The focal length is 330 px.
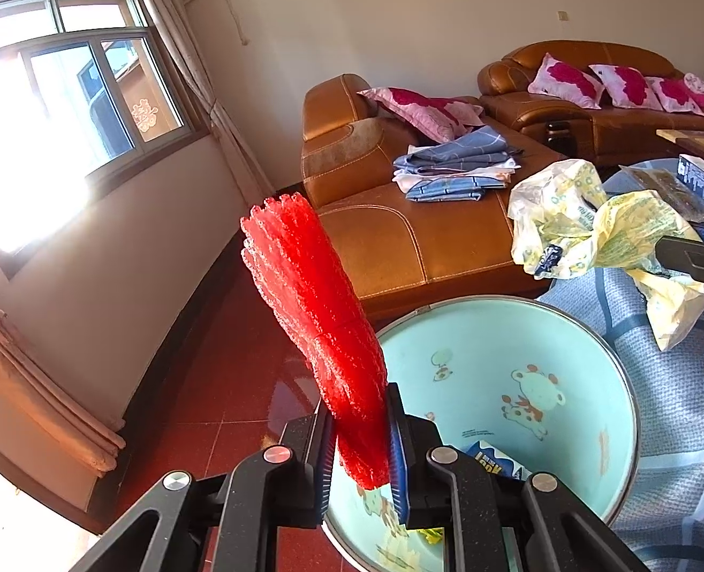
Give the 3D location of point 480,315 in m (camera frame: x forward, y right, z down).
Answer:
(0.259, 0.106, 0.024)

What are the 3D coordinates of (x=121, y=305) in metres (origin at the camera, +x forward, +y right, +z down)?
(1.226, -1.041, 0.068)

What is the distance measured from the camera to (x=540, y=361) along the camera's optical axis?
247 mm

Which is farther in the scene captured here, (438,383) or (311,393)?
(311,393)

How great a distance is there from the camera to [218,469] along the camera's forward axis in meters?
0.892

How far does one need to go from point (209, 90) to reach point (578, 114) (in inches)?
96.51

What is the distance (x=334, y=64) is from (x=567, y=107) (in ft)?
5.456

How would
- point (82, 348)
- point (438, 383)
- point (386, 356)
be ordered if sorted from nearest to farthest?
point (386, 356)
point (438, 383)
point (82, 348)

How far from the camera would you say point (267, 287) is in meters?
0.111

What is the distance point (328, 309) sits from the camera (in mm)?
107

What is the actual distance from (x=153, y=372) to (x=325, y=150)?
4.027 feet

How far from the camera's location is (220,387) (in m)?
1.214

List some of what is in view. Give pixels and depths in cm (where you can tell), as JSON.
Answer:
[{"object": "pale green bin", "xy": [514, 356], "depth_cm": 26.5}, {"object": "blue carton", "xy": [490, 466]}, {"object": "red foam net sleeve", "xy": [313, 329]}]

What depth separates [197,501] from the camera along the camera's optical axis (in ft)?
0.191

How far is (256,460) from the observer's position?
2.73 inches

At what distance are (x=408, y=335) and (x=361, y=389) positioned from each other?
175 mm

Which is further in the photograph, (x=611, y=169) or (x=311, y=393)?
(x=611, y=169)

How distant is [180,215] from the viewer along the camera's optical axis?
174.6cm
